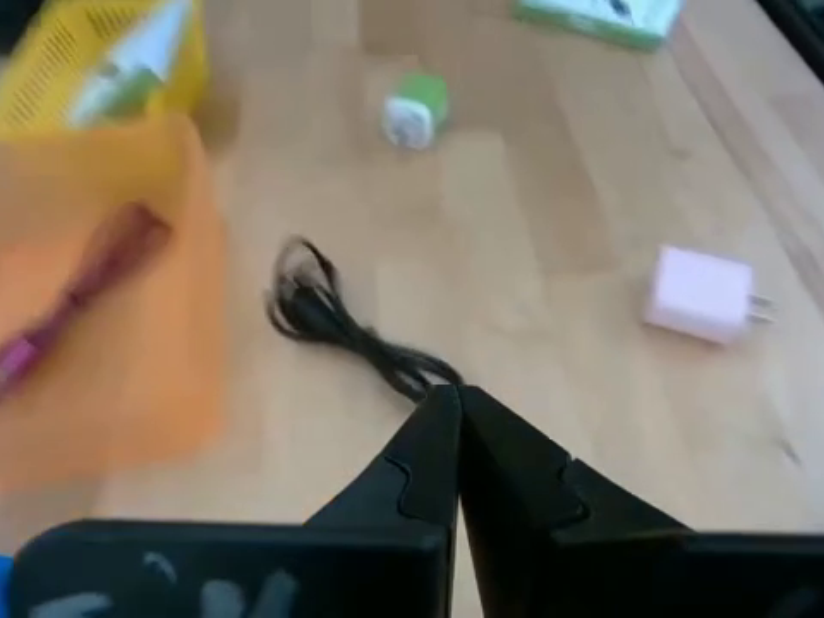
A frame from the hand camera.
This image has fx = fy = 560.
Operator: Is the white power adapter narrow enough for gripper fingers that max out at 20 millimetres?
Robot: no
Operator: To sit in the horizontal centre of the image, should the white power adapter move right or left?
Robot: left
